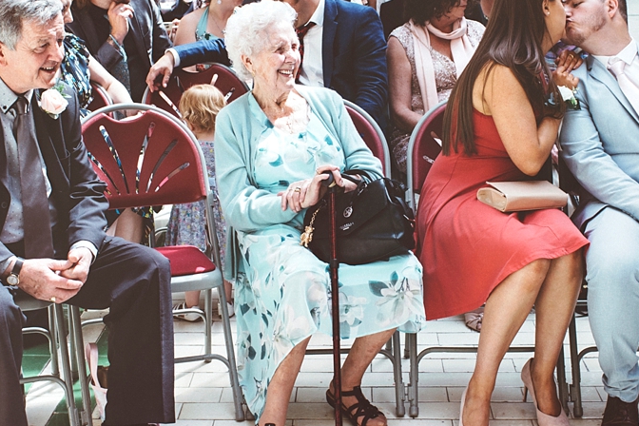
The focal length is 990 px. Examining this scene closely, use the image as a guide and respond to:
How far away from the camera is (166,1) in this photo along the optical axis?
23.1 ft

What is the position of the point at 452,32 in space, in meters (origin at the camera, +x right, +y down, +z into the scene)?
(0.58, -0.79, 4.34)

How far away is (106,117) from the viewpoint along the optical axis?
11.6 feet

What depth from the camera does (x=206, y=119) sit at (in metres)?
4.27

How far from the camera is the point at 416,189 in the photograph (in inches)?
146

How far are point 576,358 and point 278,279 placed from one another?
3.46ft

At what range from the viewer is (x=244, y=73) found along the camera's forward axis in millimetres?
3387

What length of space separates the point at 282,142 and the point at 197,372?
3.39 ft

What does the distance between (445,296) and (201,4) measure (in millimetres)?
3902

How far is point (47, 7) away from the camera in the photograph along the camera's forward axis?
290 cm

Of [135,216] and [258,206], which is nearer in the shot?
[258,206]

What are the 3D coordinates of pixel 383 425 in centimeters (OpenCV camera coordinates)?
(21, 70, 327)

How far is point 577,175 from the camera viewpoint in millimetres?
3405

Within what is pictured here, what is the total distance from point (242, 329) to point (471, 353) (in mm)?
1053

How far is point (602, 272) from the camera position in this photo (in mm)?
3099

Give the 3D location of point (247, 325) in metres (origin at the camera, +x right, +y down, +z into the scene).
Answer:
(-0.24, 0.38, 3.32)

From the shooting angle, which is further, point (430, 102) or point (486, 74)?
point (430, 102)

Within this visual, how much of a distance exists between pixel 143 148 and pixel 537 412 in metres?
1.64

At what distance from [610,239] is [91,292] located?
1.65 metres

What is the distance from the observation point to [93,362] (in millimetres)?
3474
